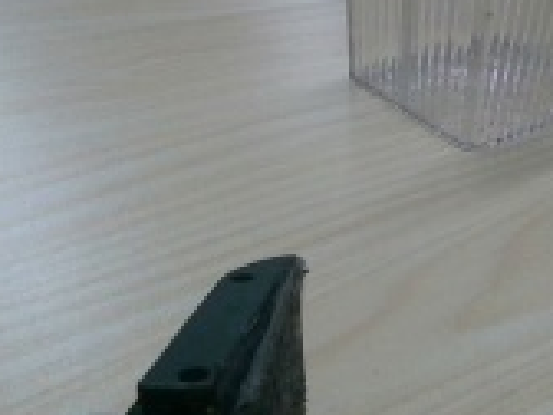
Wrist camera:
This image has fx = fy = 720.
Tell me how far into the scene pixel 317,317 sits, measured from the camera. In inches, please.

Somewhere near 7.2 inches.

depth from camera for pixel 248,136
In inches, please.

10.4 inches from the camera.

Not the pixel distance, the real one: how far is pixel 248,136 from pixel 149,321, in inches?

Around 3.8 inches, point to point.

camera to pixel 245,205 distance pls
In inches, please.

The depth is 9.0 inches.

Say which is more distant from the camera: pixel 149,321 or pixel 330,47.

That would be pixel 330,47.

